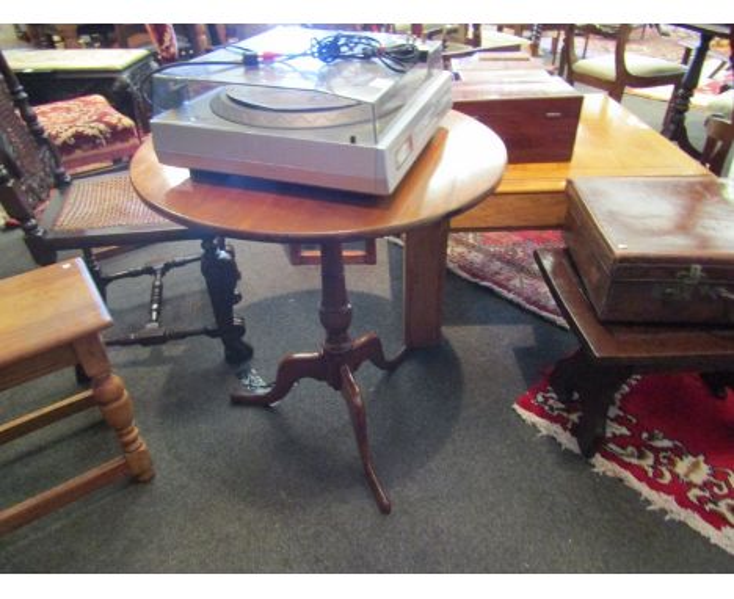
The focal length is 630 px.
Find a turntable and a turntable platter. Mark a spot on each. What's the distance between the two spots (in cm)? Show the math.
Turntable: pixel (301, 112), depth ~ 95.7 cm
Turntable platter: pixel (284, 107), depth ~ 96.9 cm
Offset across the image ~ 3.0 cm
Depth offset = 96.9 - 95.7 = 1.2 cm
Total distance = sqrt(offset across the image**2 + depth offset**2) = sqrt(3.0**2 + 1.2**2) = 3.2 cm
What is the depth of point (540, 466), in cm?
141.4
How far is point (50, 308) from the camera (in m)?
1.178
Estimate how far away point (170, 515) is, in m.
1.339
